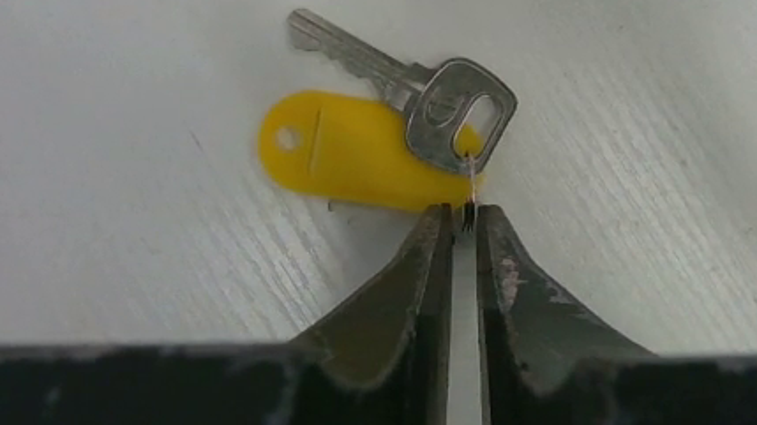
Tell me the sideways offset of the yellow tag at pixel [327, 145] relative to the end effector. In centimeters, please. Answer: 2.9 cm to the left
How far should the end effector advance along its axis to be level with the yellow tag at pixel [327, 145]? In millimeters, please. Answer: ~11 mm
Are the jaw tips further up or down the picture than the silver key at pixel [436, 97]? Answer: down
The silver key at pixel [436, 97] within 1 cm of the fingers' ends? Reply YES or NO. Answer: NO
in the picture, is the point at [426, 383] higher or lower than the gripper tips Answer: lower
